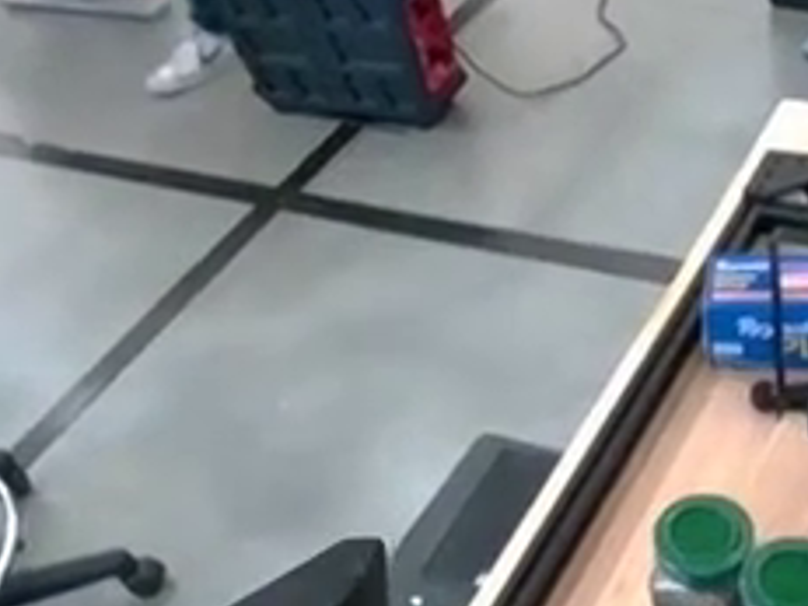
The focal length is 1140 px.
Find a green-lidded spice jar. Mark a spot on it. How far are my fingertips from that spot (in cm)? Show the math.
Where the fingertips would meet: at (647, 582), depth ≈ 11.0 cm
Green-lidded spice jar: at (701, 534), depth ≈ 49.7 cm
Ahead = object depth − fingertip depth = 49.7 − 11.0 = 38.7 cm
Right of the fingertips ≈ 6.0 cm
Down from the fingertips ≈ 4.6 cm
Total distance = √(ahead² + right² + down²) = √(38.7² + 6.0² + 4.6²) = 39.4 cm
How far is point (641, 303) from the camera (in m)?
2.06
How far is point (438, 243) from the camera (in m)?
2.32
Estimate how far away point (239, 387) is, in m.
2.10
